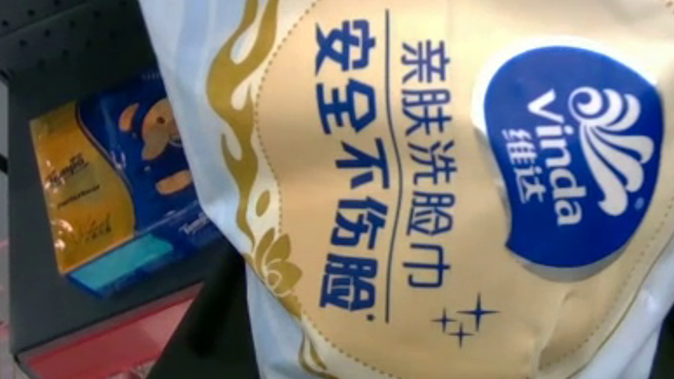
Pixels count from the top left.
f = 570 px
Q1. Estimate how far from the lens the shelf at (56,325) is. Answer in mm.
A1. 417 mm.

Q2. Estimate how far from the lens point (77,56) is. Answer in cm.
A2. 57.6 cm.

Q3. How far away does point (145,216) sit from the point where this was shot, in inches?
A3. 15.0 in.

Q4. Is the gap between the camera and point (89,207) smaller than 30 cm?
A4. No.

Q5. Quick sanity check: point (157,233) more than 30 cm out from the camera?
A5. Yes.

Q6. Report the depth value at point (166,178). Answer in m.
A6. 0.392 m.

